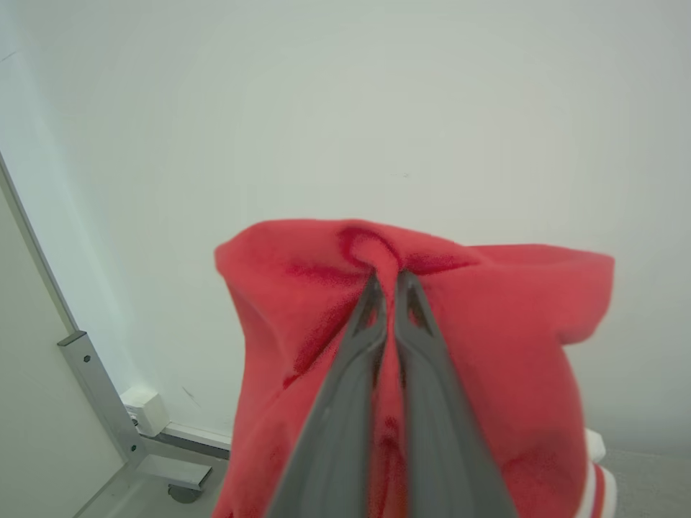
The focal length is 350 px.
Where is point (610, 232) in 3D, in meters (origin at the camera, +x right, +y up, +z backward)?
(0.293, 0.031, -0.356)

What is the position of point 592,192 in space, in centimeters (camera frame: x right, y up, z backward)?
(26.8, 7.4, -35.4)

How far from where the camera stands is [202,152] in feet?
1.78

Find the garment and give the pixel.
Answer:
[501,339]

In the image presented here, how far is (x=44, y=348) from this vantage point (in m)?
0.62

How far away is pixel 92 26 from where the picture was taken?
1.815 ft

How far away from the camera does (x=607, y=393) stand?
39.8 centimetres

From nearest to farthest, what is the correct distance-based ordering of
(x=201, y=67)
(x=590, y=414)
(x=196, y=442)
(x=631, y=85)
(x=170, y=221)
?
(x=631, y=85), (x=590, y=414), (x=201, y=67), (x=170, y=221), (x=196, y=442)

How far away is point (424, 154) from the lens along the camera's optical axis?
417 millimetres

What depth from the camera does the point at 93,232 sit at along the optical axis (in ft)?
2.28

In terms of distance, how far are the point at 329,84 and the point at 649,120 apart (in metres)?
0.35

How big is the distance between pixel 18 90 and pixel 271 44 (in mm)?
448

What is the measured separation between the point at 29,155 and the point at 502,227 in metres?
0.74

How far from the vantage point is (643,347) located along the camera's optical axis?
369mm

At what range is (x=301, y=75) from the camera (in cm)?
45.0

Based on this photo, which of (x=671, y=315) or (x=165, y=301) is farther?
(x=165, y=301)

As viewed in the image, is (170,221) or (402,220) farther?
(170,221)

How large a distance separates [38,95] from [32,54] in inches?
2.59
